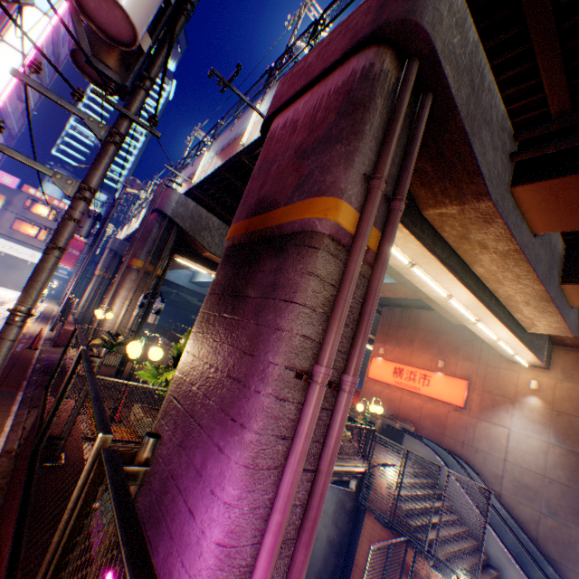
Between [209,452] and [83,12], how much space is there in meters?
5.84

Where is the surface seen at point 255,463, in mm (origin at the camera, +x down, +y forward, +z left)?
(1987, 3303, 387)

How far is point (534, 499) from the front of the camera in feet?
43.5

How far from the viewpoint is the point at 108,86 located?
13.0ft

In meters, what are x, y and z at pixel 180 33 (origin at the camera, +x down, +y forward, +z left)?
(-4.17, 4.70, 1.77)

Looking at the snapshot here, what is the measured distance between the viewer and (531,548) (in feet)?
40.8

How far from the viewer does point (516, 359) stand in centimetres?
1477

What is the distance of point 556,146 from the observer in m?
5.62

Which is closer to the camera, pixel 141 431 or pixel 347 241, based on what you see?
pixel 347 241

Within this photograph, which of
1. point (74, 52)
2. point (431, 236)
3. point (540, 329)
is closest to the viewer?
point (74, 52)

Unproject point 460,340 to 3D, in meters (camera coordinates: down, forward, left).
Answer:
(3.21, 18.16, -10.70)

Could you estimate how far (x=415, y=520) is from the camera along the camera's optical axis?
9625 mm

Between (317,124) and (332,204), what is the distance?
1899 mm

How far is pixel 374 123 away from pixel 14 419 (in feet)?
28.4

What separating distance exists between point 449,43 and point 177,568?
800 centimetres

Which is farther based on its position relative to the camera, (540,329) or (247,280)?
(540,329)

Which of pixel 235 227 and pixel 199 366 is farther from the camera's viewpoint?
pixel 235 227

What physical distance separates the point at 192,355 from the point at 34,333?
46.9ft

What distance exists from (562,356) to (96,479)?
19633 millimetres

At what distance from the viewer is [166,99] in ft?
241

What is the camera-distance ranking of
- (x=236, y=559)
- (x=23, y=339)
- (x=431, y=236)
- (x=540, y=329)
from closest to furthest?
(x=236, y=559)
(x=431, y=236)
(x=540, y=329)
(x=23, y=339)

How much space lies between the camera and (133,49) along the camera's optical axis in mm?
3936

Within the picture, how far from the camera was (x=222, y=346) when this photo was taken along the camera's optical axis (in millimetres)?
4500
